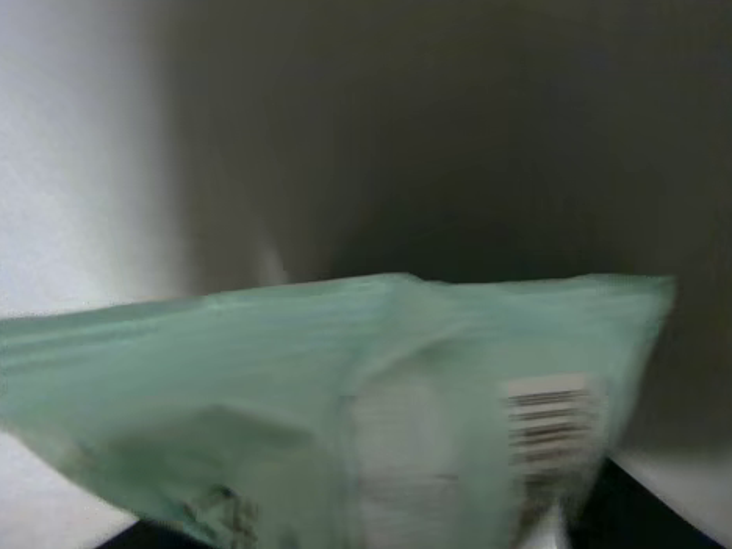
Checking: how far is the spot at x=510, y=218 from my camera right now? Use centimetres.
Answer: around 8.3 centimetres
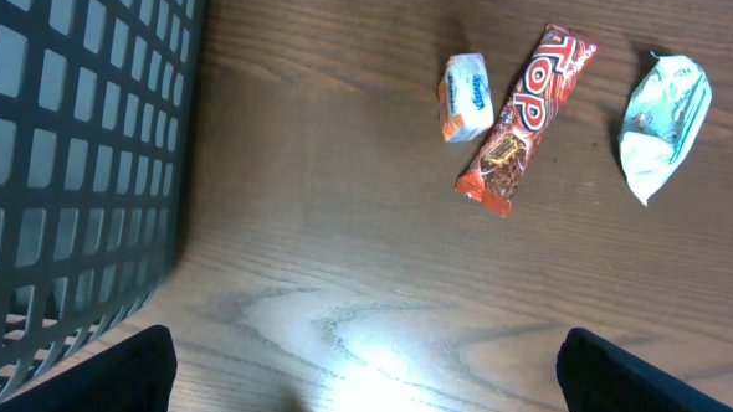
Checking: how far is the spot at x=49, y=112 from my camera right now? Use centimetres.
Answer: around 17.6 centimetres
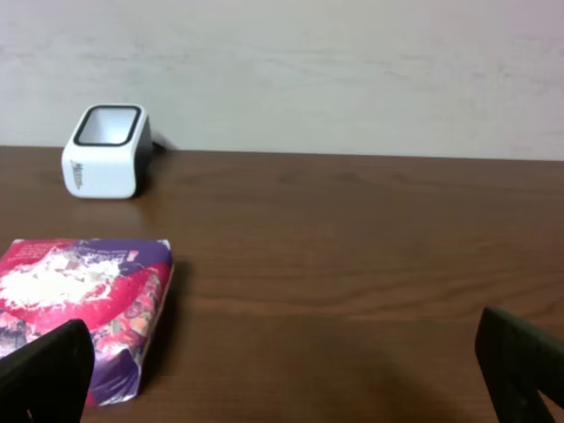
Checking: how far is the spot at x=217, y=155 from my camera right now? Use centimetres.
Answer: around 60.1 centimetres
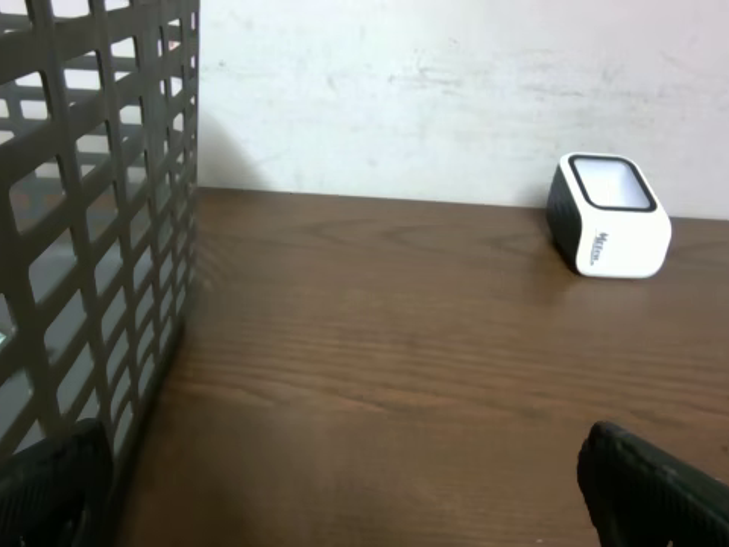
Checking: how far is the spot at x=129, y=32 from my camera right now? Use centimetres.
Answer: around 18.8 centimetres
